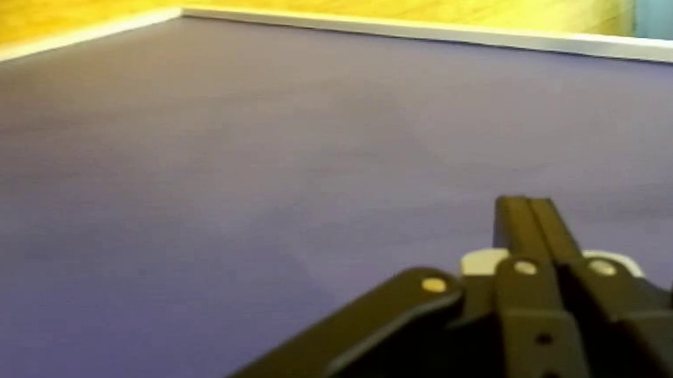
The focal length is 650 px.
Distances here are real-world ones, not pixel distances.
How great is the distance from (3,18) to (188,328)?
990mm

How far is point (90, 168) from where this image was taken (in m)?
0.53

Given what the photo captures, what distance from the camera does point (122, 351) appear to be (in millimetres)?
303

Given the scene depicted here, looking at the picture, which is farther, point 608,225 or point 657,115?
point 657,115

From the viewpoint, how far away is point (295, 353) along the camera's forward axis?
0.10 metres

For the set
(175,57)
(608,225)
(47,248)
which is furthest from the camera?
(175,57)

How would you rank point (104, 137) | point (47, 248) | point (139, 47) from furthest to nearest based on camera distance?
1. point (139, 47)
2. point (104, 137)
3. point (47, 248)

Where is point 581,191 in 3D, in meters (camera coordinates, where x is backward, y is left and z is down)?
(-0.354, -0.139, 0.002)

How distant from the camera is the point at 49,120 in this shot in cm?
68.7

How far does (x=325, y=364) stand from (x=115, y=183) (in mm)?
423

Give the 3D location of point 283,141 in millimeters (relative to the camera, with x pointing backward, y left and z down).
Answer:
(-515, 40, -38)

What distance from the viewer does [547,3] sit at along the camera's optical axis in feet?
6.43

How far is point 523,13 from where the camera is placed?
74.88 inches

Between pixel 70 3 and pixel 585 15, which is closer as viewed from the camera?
pixel 70 3

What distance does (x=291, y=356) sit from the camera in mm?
103

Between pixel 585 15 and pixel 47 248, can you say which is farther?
pixel 585 15

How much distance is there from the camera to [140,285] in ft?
1.15

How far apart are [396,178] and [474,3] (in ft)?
4.84

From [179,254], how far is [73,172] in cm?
20.1

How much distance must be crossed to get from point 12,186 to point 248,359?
1.082ft

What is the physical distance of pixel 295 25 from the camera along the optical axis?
96.0 centimetres

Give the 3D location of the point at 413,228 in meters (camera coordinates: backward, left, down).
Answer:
(-0.352, -0.042, 0.022)

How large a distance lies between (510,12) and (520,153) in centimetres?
157.8
